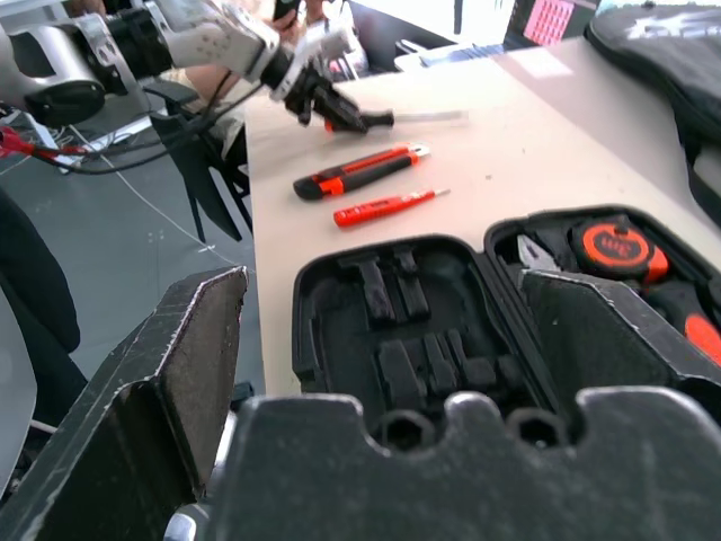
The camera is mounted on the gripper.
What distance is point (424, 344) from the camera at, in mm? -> Its depth is about 295 millimeters.
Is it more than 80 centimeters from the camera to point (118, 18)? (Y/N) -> N
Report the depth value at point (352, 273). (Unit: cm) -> Estimated at 35.9 centimeters.
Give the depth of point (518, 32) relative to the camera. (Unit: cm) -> About 112.5 centimeters.
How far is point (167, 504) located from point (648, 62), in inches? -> 27.1 inches or so.
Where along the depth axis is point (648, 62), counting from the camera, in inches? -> Maybe 21.8 inches.
